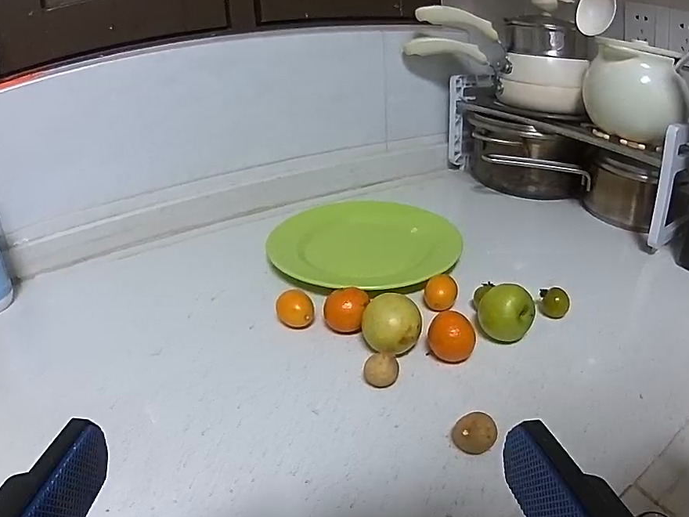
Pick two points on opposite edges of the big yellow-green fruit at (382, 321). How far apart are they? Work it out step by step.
Actual size ≈ 4.8 cm
Opposite edges: (362, 318), (421, 328)
Size in the image = √((421 - 362)² + (328 - 318)²) = 60 px
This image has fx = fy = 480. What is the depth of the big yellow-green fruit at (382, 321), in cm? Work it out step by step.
Distance = focal length × actual size / size in the image = 480 × 4.8 / 60 = 38.4 cm
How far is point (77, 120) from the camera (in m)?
0.532
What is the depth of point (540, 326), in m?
0.407
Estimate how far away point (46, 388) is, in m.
0.378
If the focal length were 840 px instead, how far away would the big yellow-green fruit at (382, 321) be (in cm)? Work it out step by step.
Distance = focal length × actual size / size in the image = 840 × 4.8 / 60 = 67.2 cm
